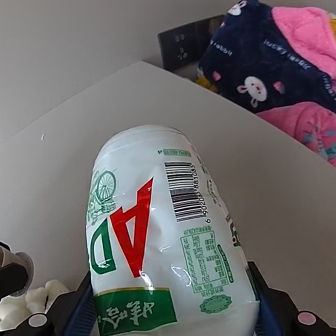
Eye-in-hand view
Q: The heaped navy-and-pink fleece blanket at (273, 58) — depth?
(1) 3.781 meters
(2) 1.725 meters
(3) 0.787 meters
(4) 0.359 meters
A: (4)
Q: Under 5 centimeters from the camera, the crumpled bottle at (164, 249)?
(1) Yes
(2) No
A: (2)
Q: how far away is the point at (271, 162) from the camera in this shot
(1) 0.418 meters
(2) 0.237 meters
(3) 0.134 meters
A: (2)
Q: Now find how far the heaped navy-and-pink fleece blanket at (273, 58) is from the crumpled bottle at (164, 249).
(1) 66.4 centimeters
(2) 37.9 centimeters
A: (2)
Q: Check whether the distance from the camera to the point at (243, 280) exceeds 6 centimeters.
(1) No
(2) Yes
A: (2)
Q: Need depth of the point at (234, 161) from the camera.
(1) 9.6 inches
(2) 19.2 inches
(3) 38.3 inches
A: (1)
